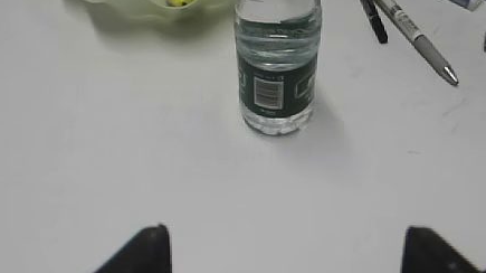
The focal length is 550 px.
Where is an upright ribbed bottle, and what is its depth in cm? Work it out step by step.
Pixel: (276, 38)
Opposite edges: (235, 19), (321, 24)
Size in the image = √((321 − 235)² + (24 − 19)²) = 86 px
True size ≈ 5.6 cm
Distance from the camera = focal length × true size ÷ size in the image = 550 × 5.6 ÷ 86 = 35.8 cm
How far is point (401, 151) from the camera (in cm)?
41.7
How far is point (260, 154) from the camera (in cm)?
41.4
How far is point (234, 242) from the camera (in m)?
0.370
